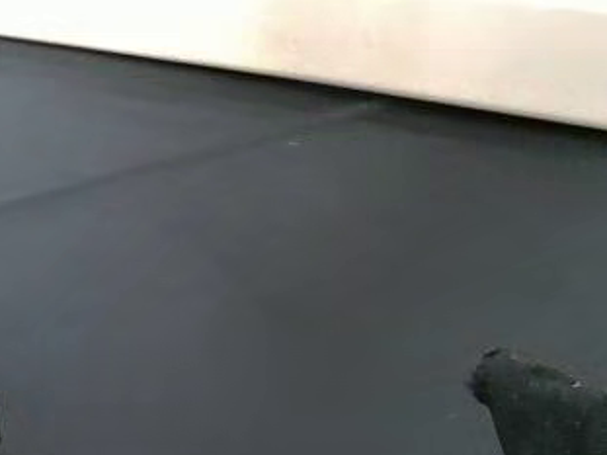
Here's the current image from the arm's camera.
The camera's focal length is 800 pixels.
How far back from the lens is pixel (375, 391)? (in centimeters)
17.8 centimeters.
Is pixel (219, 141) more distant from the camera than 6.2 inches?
Yes.
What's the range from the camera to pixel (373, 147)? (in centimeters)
27.2 centimeters.
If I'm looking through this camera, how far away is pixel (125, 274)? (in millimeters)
215 millimeters.
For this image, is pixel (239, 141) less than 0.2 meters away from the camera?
No.
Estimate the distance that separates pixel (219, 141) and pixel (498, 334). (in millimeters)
127 millimeters.
